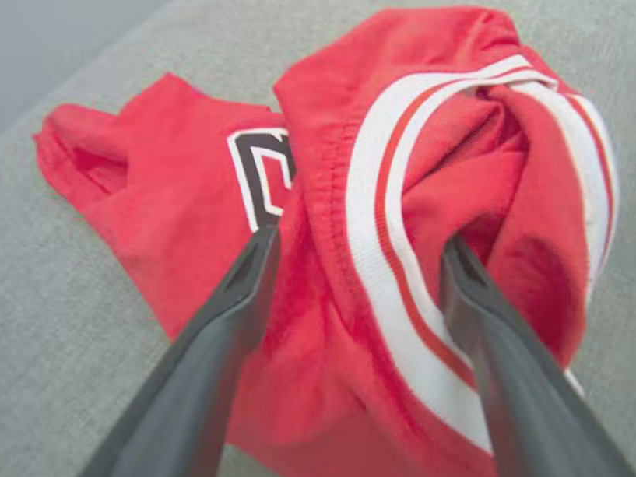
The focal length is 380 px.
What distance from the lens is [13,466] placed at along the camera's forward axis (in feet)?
0.43

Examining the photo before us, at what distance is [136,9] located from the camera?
25.8 centimetres

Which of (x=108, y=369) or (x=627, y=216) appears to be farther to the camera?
(x=627, y=216)

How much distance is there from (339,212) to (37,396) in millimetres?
129

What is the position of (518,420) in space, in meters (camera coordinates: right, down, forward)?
(0.031, 0.028, 0.058)

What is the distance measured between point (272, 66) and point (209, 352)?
189 millimetres

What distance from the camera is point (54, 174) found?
0.601ft

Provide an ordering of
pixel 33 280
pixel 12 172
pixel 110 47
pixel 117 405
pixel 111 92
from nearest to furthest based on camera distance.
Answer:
pixel 117 405 < pixel 33 280 < pixel 12 172 < pixel 111 92 < pixel 110 47

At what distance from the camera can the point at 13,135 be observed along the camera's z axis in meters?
0.20

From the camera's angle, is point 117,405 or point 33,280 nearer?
point 117,405

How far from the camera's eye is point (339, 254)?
101mm

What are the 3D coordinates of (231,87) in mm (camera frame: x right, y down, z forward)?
(-48, -84, 209)

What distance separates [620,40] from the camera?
231 mm

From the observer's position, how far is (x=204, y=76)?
0.705 feet

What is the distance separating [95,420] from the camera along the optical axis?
0.447 ft

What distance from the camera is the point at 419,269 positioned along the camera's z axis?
9.8 centimetres

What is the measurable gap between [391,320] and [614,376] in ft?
0.36

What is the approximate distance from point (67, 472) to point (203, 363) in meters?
0.10

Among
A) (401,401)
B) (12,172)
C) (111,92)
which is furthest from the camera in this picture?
(111,92)

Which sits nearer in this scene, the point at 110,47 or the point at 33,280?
the point at 33,280

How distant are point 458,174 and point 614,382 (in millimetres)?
115

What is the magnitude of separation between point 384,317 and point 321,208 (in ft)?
0.11

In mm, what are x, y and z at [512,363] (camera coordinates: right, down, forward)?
(33, 21, 64)
